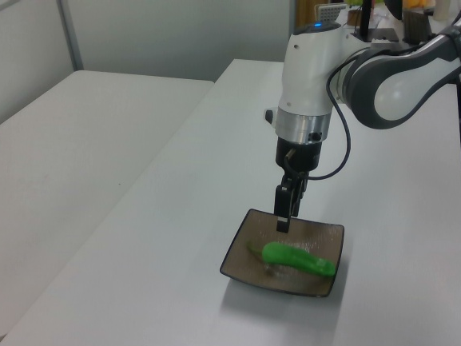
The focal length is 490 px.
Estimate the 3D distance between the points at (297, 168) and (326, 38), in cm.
21.2
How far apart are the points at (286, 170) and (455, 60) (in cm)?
29.7
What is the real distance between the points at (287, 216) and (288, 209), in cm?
1.6
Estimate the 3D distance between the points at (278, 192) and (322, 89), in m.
0.182
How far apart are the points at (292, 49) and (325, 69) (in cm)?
5.8
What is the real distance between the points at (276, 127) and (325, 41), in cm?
16.0
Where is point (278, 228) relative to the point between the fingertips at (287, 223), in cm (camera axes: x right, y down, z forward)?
-2.2, 0.6, -3.8
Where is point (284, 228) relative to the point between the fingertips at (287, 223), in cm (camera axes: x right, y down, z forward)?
-1.1, 0.6, -4.4
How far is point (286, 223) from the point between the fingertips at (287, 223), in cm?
4.6
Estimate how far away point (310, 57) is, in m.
0.725
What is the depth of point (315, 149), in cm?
80.5
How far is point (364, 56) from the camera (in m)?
0.727
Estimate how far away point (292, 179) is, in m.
0.824
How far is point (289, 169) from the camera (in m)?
0.821
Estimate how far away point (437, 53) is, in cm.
66.8
